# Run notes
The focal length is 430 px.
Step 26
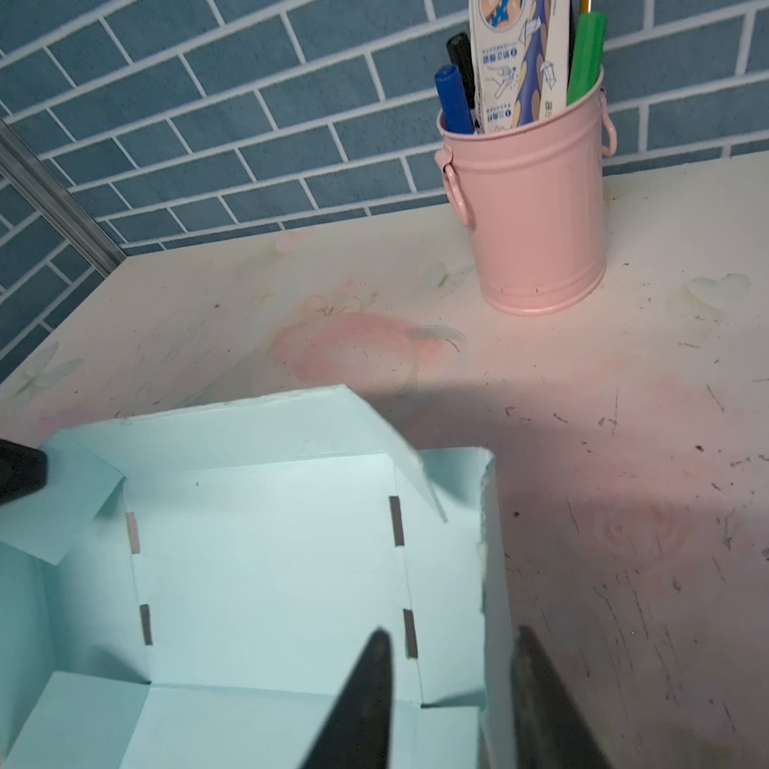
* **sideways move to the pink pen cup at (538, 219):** 5.9 centimeters to the right
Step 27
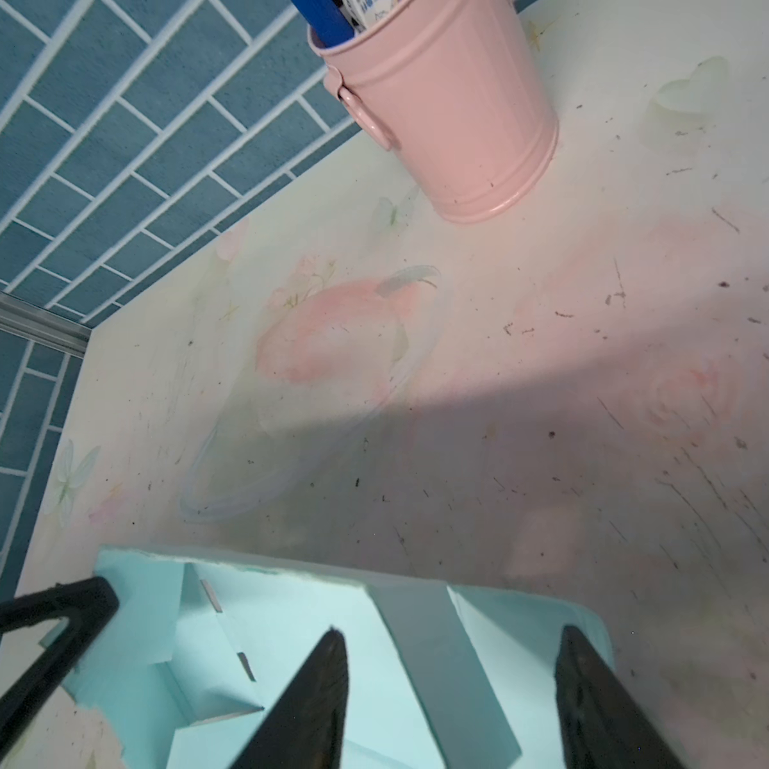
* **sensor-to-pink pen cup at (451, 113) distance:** 21.9 centimeters
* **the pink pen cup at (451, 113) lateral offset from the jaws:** 0.7 centimeters to the right
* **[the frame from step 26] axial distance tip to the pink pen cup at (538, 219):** 21.4 centimeters
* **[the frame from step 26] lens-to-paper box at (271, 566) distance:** 19.3 centimeters
